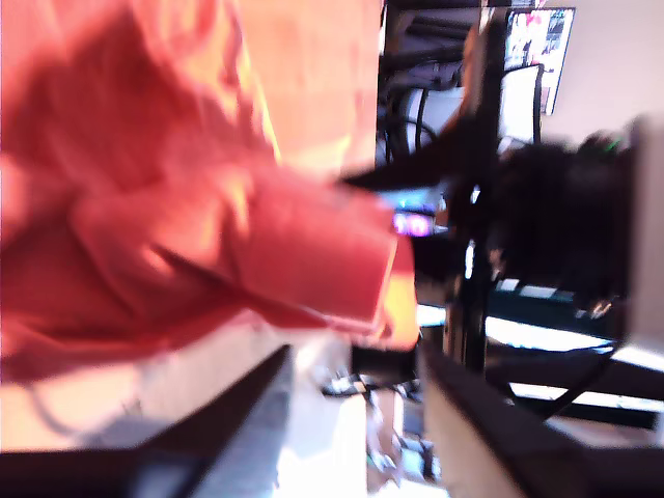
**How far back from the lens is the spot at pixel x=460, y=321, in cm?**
approx. 20.7 cm

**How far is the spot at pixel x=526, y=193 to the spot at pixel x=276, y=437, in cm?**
approx. 14.5 cm

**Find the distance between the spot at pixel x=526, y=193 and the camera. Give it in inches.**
approx. 7.8 in

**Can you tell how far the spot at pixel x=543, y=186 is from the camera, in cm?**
approx. 19.7 cm

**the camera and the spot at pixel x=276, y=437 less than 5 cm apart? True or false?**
false

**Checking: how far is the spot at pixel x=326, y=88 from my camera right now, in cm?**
approx. 41.2 cm

